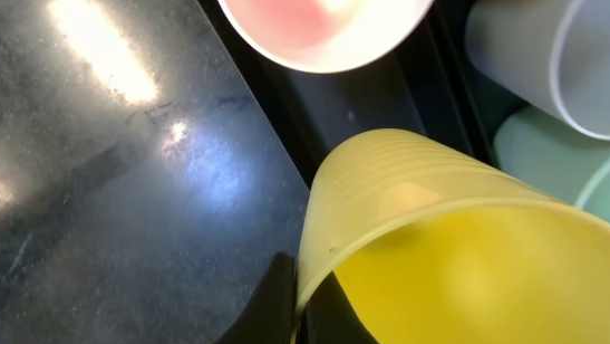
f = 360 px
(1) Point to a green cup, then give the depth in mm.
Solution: (593, 181), 165 millimeters
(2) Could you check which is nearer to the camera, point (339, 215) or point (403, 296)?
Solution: point (339, 215)
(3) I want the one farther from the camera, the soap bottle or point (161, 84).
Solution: soap bottle not found
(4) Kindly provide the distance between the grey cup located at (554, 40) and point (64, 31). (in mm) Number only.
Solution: 230
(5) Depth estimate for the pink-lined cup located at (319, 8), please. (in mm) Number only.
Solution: 193
